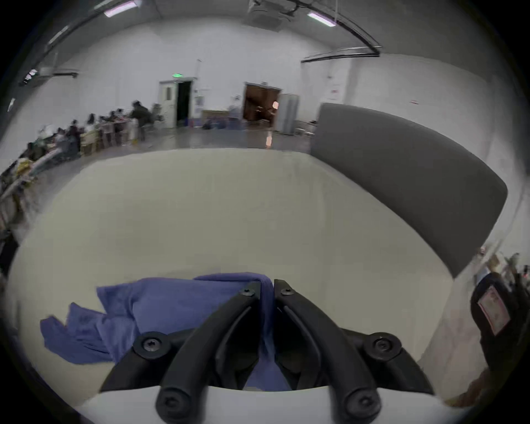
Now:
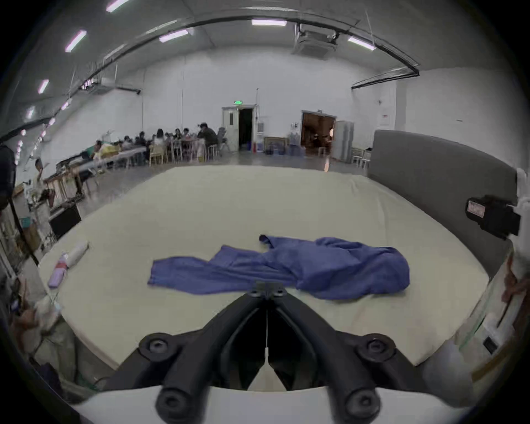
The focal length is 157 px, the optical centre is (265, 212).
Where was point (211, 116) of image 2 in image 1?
[148, 93]
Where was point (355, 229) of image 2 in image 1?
[278, 249]
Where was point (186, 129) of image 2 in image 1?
[120, 110]
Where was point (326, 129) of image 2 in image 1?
[270, 101]
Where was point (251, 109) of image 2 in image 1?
[190, 82]
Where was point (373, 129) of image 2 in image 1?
[319, 103]
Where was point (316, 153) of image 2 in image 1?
[257, 125]
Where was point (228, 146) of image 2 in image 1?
[164, 123]
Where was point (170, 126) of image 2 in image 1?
[105, 108]
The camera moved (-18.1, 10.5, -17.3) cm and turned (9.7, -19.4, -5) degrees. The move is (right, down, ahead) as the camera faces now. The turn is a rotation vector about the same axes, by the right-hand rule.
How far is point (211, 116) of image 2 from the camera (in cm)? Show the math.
Match in image 1: (148, 93)
Lens distortion: too large to triangulate
Depth by eye ≈ 594.7 cm
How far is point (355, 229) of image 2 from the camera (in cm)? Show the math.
Match in image 1: (278, 249)
Lens distortion: too large to triangulate
Depth by eye ≈ 51.2 cm
